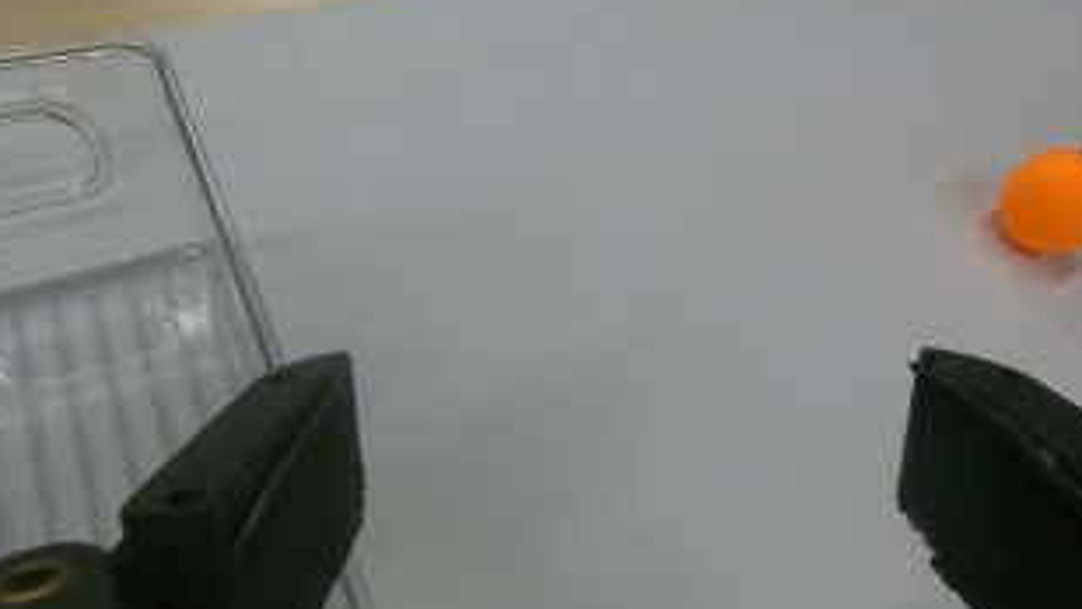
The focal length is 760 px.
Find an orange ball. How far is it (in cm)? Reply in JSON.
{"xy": [1059, 194], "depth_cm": 27.9}
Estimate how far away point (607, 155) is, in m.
0.299
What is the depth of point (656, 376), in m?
0.243
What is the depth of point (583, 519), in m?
0.212
